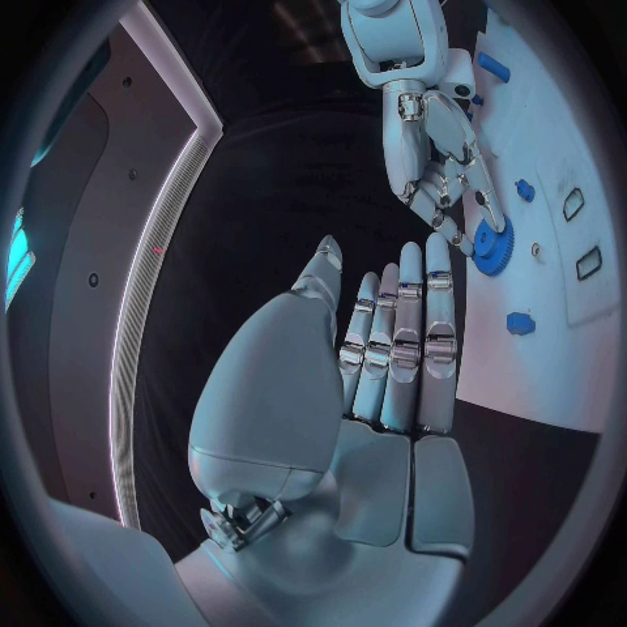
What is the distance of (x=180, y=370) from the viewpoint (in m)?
0.662

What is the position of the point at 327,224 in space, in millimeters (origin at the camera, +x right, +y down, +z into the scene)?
(35, -249, 589)

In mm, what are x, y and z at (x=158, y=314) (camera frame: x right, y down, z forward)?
(-929, 4, 794)

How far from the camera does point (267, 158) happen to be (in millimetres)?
760

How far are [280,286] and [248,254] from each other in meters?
0.198

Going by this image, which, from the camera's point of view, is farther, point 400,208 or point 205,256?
point 205,256

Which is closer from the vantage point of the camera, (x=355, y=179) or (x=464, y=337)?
(x=464, y=337)

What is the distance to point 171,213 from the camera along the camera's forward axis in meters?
0.891

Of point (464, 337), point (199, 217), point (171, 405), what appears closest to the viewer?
point (464, 337)

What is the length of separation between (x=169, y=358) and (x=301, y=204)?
0.861m

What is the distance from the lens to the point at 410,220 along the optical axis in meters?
0.509

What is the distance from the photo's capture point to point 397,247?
0.510 metres

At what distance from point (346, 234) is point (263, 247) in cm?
31.6

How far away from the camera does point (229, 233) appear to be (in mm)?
720

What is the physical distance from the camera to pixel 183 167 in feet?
2.895

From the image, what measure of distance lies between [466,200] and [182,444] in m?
1.157

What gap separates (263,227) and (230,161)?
1.976 ft

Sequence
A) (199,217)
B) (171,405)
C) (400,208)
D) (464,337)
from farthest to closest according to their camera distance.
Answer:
1. (199,217)
2. (171,405)
3. (400,208)
4. (464,337)

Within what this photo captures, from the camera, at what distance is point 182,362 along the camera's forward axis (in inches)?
26.26

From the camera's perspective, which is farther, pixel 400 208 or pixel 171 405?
pixel 171 405

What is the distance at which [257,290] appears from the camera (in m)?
0.615

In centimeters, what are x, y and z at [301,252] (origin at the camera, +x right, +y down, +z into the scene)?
(-5.5, -16.6, 59.4)

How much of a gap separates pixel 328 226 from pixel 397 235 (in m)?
0.233
